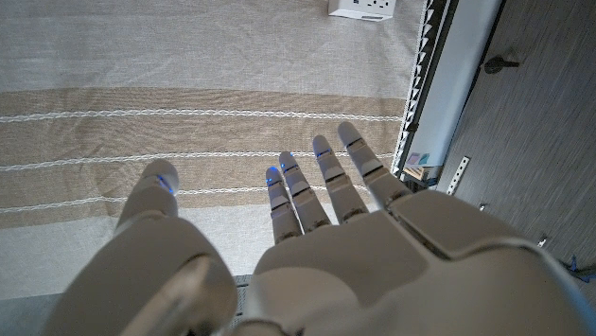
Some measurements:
Depth-wise, pixel (118, 150) or pixel (448, 125): which comes first? Pixel (118, 150) sits closer.
Judging from the image, how far is pixel (387, 193) from pixel (118, 150) (cm)? Somewhere around 66.5cm.
Is pixel (362, 36) or pixel (527, 216) the nearer one? pixel (362, 36)
